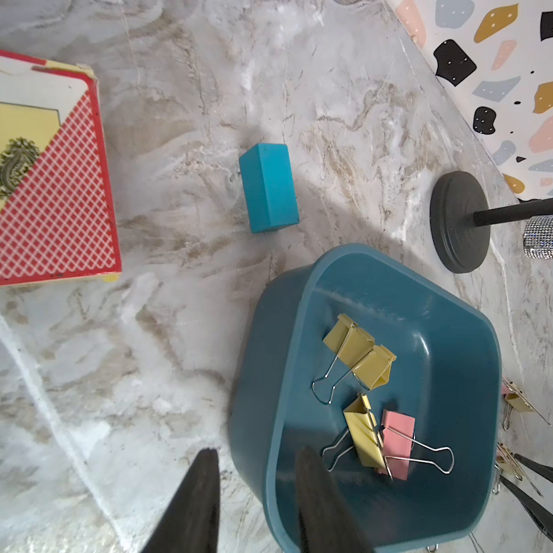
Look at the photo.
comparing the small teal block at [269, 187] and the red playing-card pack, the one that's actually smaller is the small teal block.
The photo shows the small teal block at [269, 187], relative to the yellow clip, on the left.
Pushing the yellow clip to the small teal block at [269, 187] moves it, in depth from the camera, closer
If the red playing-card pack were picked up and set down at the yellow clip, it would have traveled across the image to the right.
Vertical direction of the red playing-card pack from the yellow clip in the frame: up
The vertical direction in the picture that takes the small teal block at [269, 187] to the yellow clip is down.
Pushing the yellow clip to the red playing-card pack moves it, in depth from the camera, closer
